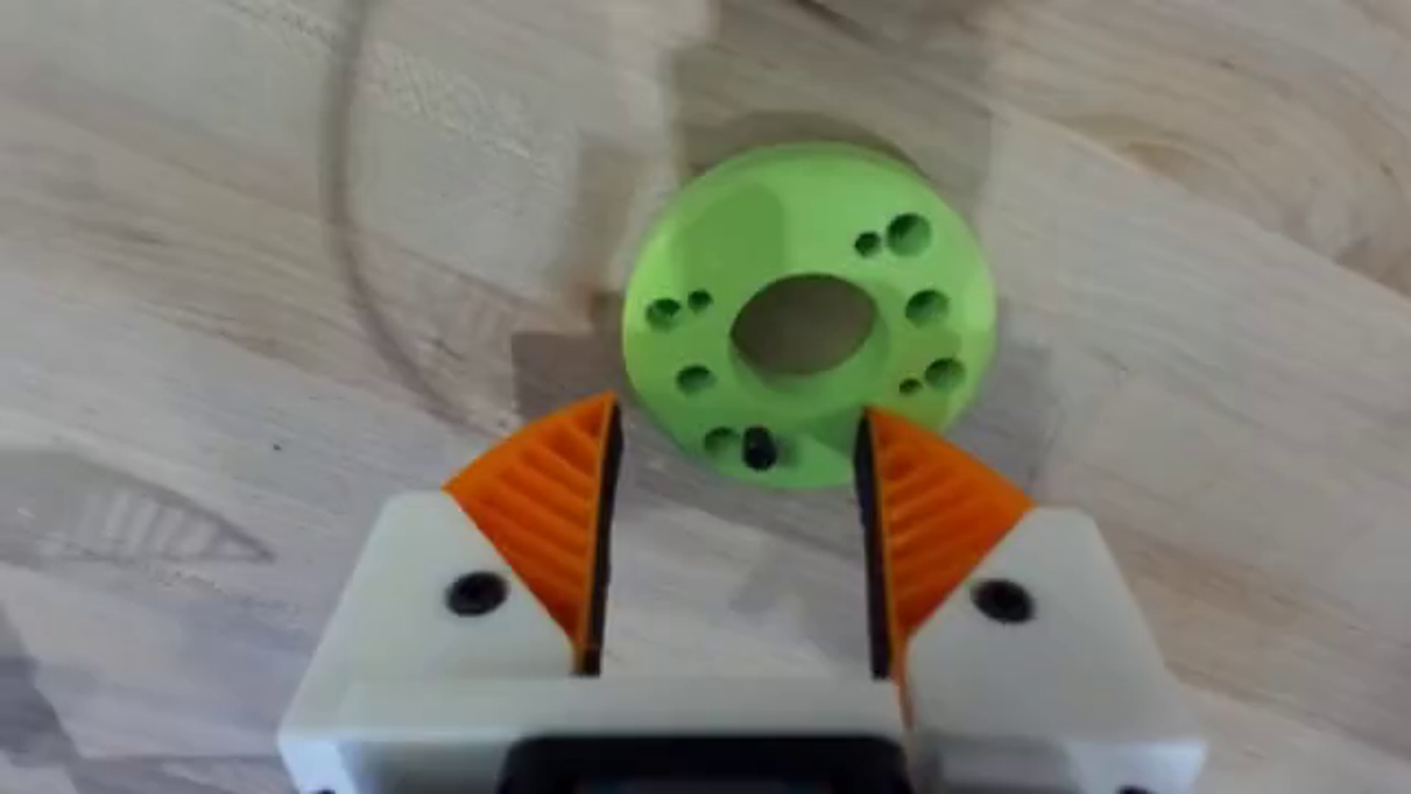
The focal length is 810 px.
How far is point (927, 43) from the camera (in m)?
0.18
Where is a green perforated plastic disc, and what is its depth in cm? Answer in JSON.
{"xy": [810, 210], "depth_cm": 17.6}
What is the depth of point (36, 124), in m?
0.19
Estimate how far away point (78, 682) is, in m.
0.28
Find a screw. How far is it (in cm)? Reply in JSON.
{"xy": [477, 592], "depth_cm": 15.3}
